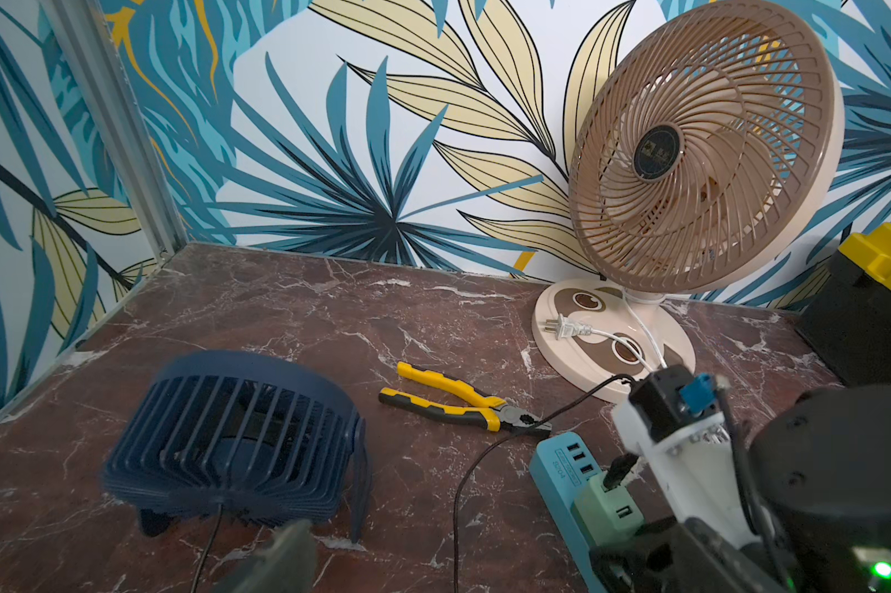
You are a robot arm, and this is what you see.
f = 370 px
Always grabbing the leftmost remaining item in view, which of the small dark blue desk fan at pixel (230,435) or the light blue power strip at pixel (559,468) gets picked second?
The light blue power strip.
To widen the gap between the small dark blue desk fan at pixel (230,435) and the light blue power strip at pixel (559,468) by moving only the light blue power strip at pixel (559,468), should it be shoved right or left in the image?
Right.
Which half, bottom or top, does the green USB adapter at pixel (606,507) occupy after the frame is given a three-quarter turn clockwise?
Top.
